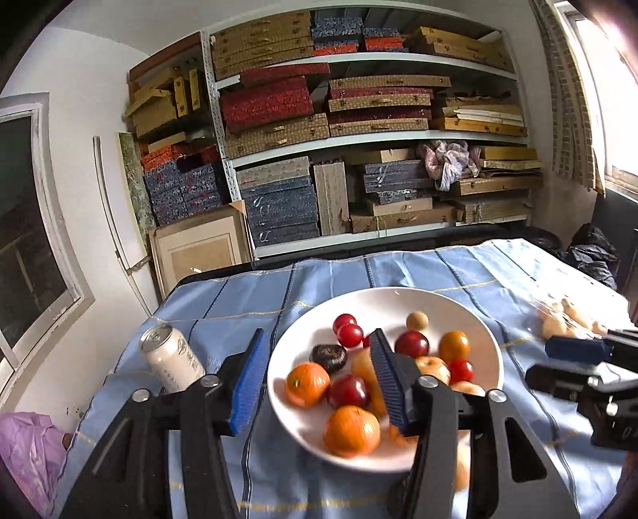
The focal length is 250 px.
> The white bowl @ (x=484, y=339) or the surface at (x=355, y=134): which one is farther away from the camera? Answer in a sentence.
From the camera's viewpoint, the farther of the white bowl @ (x=484, y=339) and the surface at (x=355, y=134) is the surface at (x=355, y=134).
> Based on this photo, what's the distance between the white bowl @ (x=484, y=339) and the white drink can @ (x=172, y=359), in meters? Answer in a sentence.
distance from the white bowl @ (x=484, y=339) to the white drink can @ (x=172, y=359) is roughly 0.368 m
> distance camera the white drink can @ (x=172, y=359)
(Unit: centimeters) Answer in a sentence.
Seen from the camera, the white drink can @ (x=172, y=359) lies at a depth of 23.8 cm.
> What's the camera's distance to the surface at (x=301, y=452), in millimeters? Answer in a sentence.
The camera sees the surface at (x=301, y=452) at a depth of 189 mm.
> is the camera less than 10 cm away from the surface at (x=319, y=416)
no
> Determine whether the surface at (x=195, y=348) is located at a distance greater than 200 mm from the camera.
yes
